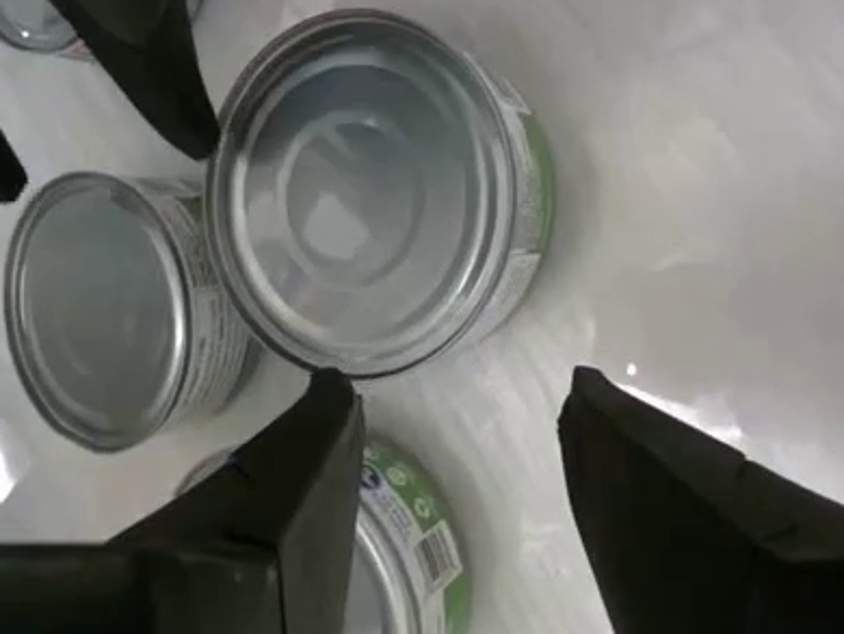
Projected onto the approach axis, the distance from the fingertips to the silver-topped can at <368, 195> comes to 5.8cm.
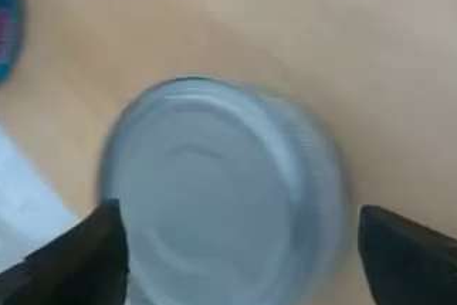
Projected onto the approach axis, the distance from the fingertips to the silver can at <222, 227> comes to 1.6cm.
